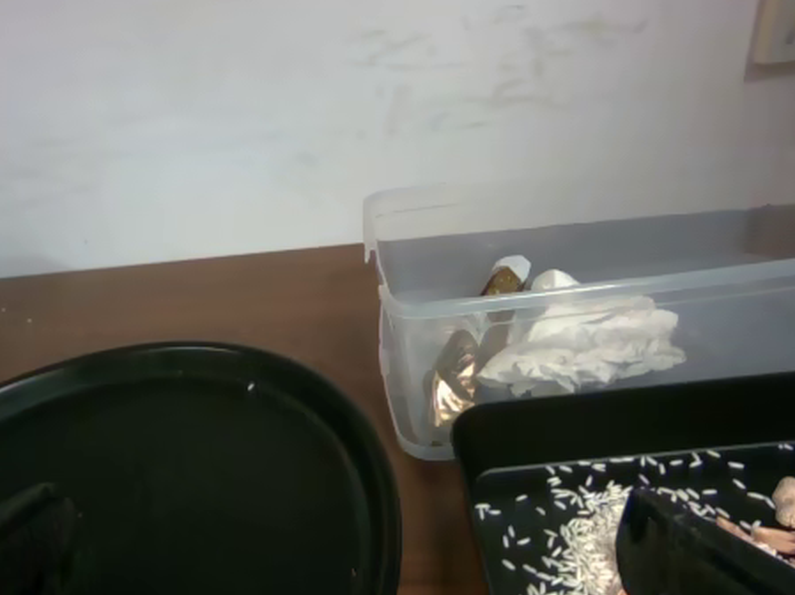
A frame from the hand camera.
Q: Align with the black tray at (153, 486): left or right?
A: left
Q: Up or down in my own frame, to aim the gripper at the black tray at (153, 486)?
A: down
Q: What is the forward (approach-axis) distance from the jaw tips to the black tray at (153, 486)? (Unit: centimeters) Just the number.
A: 19.5
